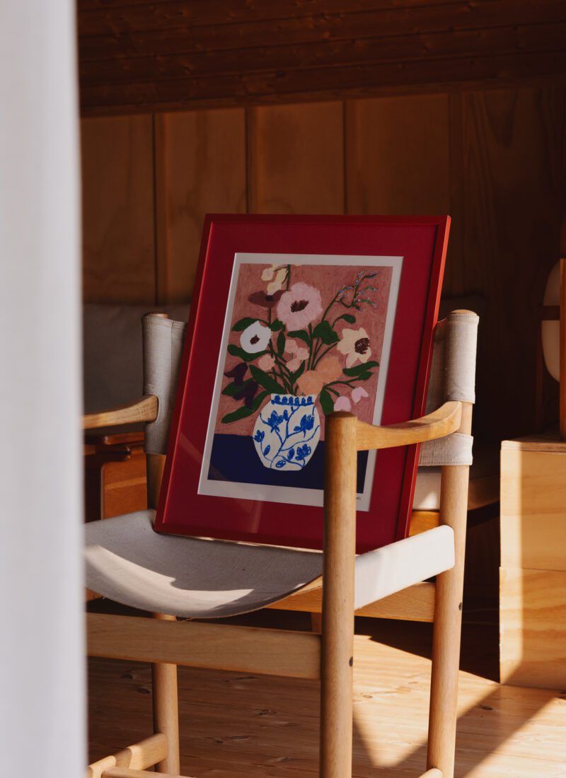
farther from camera: the spot at pixel [25, 292] or the red picture frame? Answer: The red picture frame
Could you work out the distance between the beige fabric seat near [238, 569] and the red picture frame near [211, 368]? [m] A rough figure will do. Answer: 0.4 m
Would you say the floral painting sits under 4 m away from the camera? Answer: Yes
Guess how far the framed art print is from the lens. [m] A rough figure will do. Answer: 2.4 m
